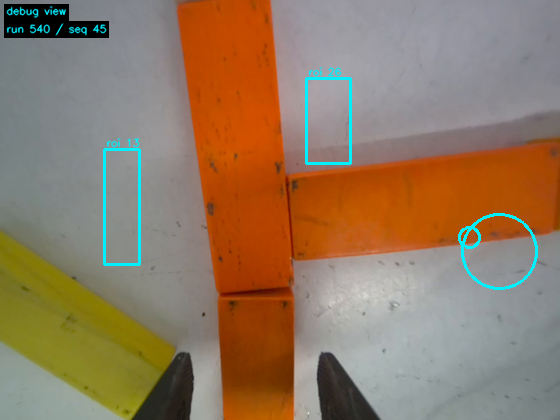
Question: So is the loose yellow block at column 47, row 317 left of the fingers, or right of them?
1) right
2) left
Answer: 2

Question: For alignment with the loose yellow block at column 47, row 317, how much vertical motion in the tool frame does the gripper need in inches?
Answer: up by 0.6 in

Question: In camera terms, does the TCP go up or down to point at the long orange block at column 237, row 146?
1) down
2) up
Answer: 2

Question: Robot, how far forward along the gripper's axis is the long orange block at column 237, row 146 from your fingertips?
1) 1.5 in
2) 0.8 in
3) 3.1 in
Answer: 2

